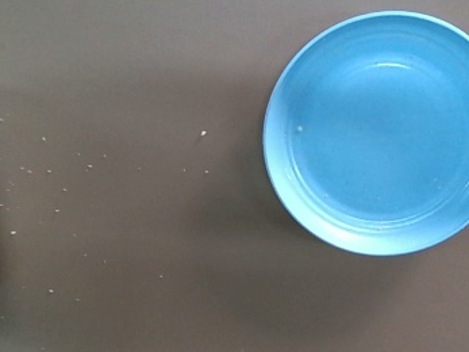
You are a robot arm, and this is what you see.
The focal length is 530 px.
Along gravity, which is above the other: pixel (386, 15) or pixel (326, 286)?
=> pixel (386, 15)
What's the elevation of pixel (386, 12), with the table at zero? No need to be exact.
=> around 0.02 m
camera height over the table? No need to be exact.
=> around 0.43 m
